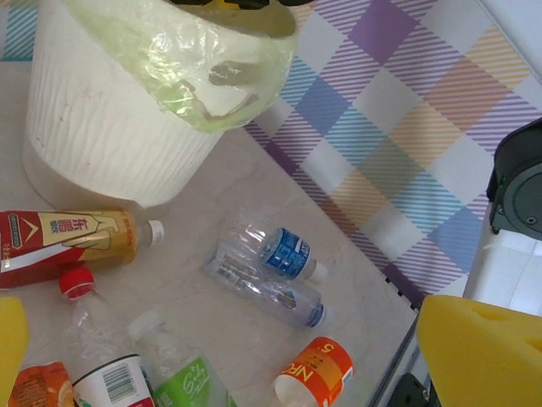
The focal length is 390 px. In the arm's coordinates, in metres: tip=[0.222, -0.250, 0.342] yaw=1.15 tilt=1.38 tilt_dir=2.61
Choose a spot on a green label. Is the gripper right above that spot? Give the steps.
Green label: pixel (195, 386)
Spot straight below the gripper: below the image
Offset right in the image ≈ 0.108 m
Offset up in the image ≈ 0.099 m
Image right, in the arm's axes = (cos(yaw), sin(yaw)) = (cos(1.15), sin(1.15)) = (0.408, 0.913)
Image up, in the arm's axes = (-sin(yaw), cos(yaw)) = (-0.913, 0.408)
Move = offset right * image right + offset up * image up = 0.108 * (0.408, 0.913) + 0.099 * (-0.913, 0.408) = (-0.046, 0.139) m
Target = tip + move = (0.222, -0.250) + (-0.046, 0.139) = (0.176, -0.111) m
Length of the move = sqrt((-0.046)^2 + 0.139^2) = 0.146 m
Lined up (within 0.02 m)? 0.146 >= 0.02, so no
